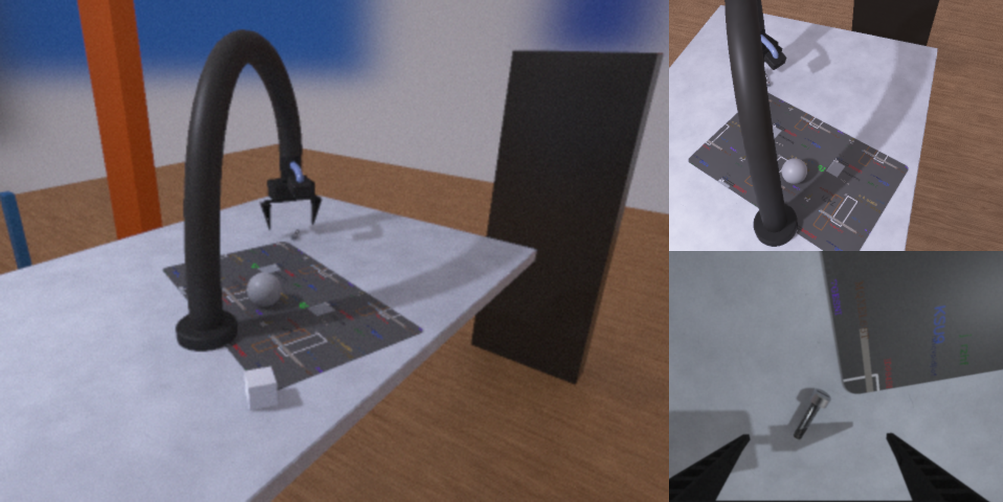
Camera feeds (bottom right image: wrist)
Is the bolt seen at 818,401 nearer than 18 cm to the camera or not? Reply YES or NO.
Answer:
YES
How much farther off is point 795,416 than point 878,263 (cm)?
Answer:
3.0 cm
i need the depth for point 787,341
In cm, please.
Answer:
12.7 cm
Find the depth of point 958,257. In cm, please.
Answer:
11.6 cm
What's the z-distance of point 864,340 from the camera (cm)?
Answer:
12.8 cm
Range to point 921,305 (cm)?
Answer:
12.3 cm
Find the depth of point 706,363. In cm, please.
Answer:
12.9 cm
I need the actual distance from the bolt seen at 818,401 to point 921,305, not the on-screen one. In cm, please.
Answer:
9.4 cm
